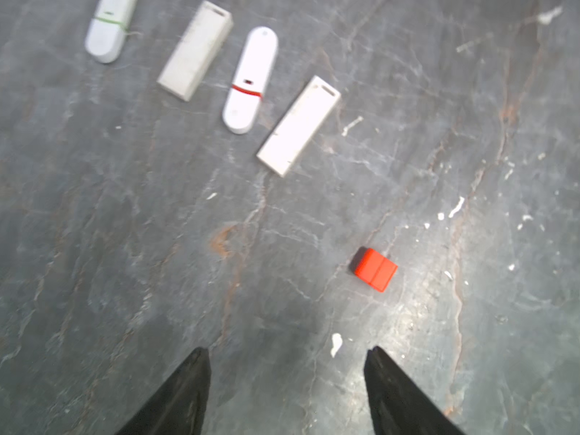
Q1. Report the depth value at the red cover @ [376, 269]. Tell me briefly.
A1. Maybe 0.130 meters.

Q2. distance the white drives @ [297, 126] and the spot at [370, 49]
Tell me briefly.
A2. Estimated: 0.067 meters.

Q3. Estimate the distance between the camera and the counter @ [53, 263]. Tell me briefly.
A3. Roughly 0.141 meters.

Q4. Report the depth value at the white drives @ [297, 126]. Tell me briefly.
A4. It's 0.139 meters away.

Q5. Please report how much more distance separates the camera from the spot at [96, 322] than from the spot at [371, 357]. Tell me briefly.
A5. by 0.047 meters

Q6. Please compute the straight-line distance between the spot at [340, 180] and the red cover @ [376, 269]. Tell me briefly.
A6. ~0.051 meters

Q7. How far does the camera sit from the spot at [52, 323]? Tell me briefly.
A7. About 0.137 meters from the camera.

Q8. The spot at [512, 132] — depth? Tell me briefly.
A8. It's 0.144 meters away.

